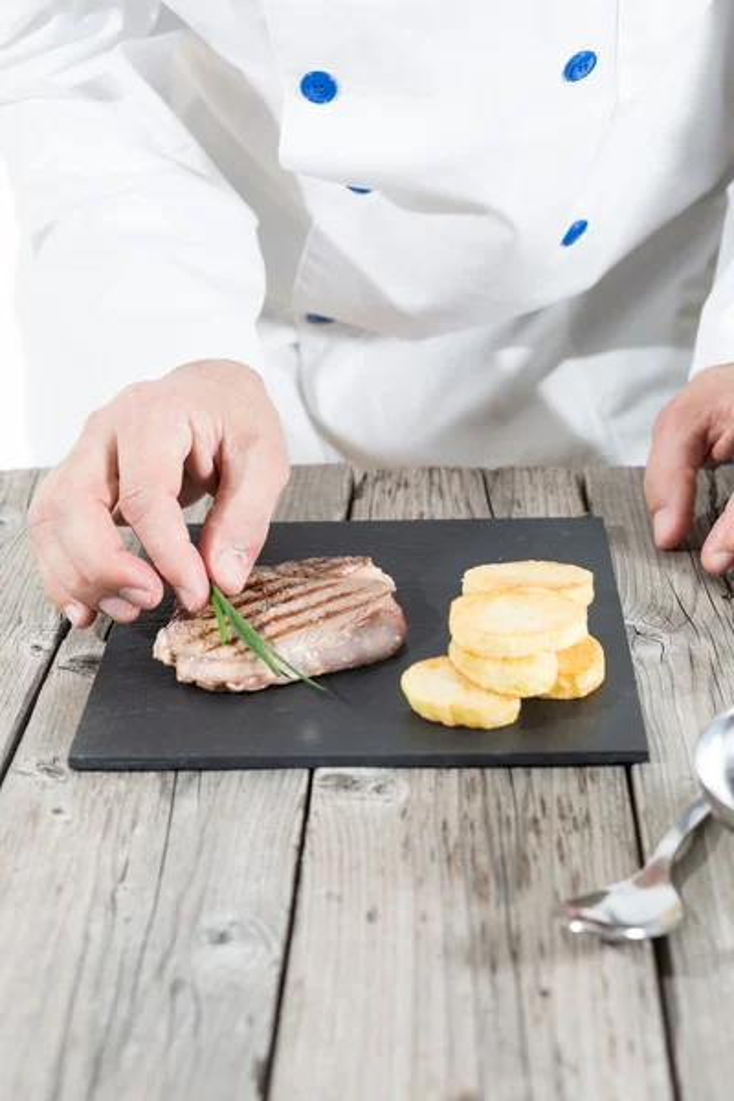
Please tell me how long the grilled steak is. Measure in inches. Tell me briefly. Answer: close to 4.4in
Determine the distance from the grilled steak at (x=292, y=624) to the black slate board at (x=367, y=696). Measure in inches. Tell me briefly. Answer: Somewhere around 2.1in.
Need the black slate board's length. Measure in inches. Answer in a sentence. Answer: It's about 9.5in long.
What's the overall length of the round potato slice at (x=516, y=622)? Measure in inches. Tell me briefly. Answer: Somewhere around 2.3in.
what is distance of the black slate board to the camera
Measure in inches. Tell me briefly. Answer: Depth: 35.9in.
